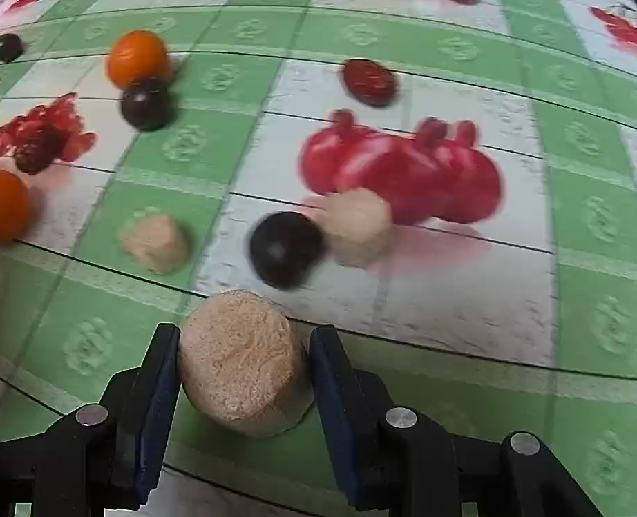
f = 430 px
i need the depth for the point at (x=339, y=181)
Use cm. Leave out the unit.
17.0
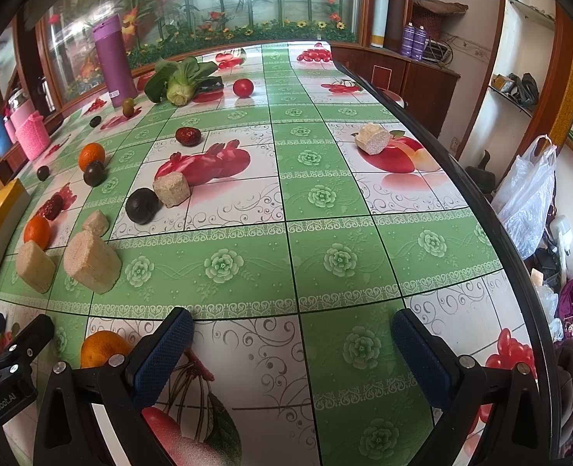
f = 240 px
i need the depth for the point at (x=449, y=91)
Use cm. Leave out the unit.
98.4
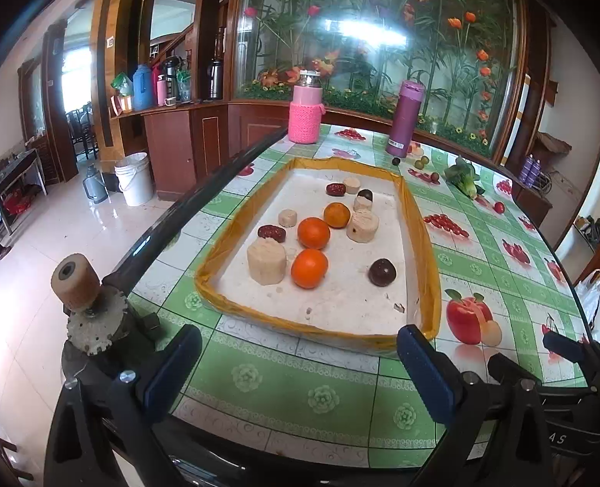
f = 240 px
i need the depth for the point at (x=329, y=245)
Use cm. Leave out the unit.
26.5
